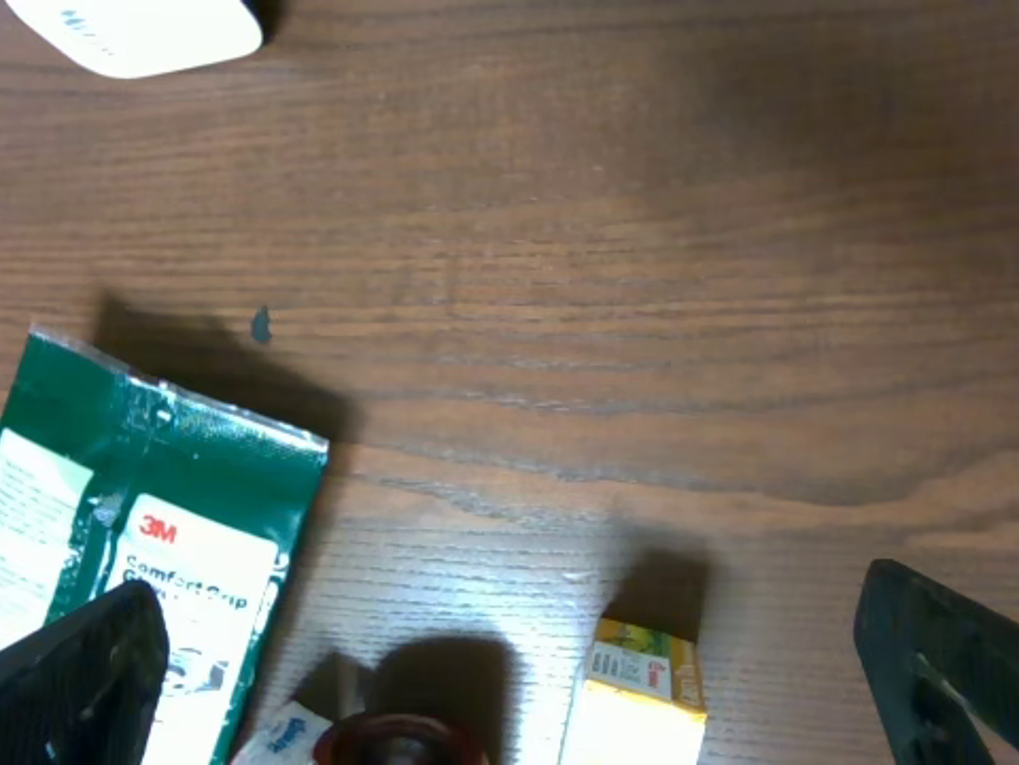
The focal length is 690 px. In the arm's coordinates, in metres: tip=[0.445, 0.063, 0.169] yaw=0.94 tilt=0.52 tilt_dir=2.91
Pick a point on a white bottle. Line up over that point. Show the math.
White bottle: at (130, 39)
Spot straight below the gripper: (595, 490)
Gap right in the image ≈ -0.188 m
Gap up in the image ≈ 0.181 m
Image right, in the arm's axes = (cos(yaw), sin(yaw)) = (cos(0.94), sin(0.94)) = (0.590, 0.808)
Image up, in the arm's axes = (-sin(yaw), cos(yaw)) = (-0.808, 0.590)
Move = gap right · image right + gap up · image up = -0.188 · (0.590, 0.808) + 0.181 · (-0.808, 0.590) = (-0.257, -0.045) m
Goal = tip + move = (0.445, 0.063) + (-0.257, -0.045) = (0.188, 0.018) m
Distance to move = √((-0.257)² + (-0.045)²) = 0.261 m
Lined up before the move (within 0.02 m)? 0.261 ≥ 0.02, so no
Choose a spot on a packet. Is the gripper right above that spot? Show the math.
Packet: at (149, 487)
Spot straight below the gripper: (595, 490)
Gap right in the image ≈ -0.168 m
Gap up in the image ≈ -0.002 m
Image right, in the arm's axes = (cos(yaw), sin(yaw)) = (cos(0.94), sin(0.94)) = (0.590, 0.808)
Image up, in the arm's axes = (-sin(yaw), cos(yaw)) = (-0.808, 0.590)
Move = gap right · image right + gap up · image up = -0.168 · (0.590, 0.808) + (-0.002) · (-0.808, 0.590) = (-0.098, -0.137) m
Goal = tip + move = (0.445, 0.063) + (-0.098, -0.137) = (0.347, -0.074) m
Distance to move = √((-0.098)² + (-0.137)²) = 0.168 m
Lined up (within 0.02 m)? 0.168 ≥ 0.02, so no
